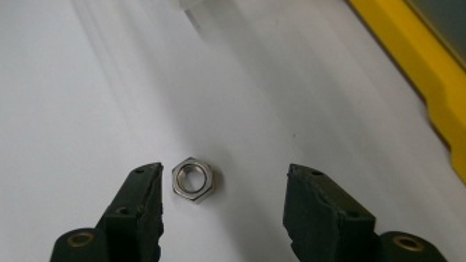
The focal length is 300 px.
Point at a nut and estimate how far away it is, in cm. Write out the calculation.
Location: (193, 194)
Opposite edges: (173, 169), (213, 189)
Apparent size = √((213 − 173)² + (189 − 169)²) = 45 px
Real size ≈ 2.4 cm
Depth = focal length × real size / apparent size = 300 × 2.4 / 45 = 16.0 cm
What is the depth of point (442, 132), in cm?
14.6
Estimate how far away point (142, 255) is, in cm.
7.3
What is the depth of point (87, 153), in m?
0.178
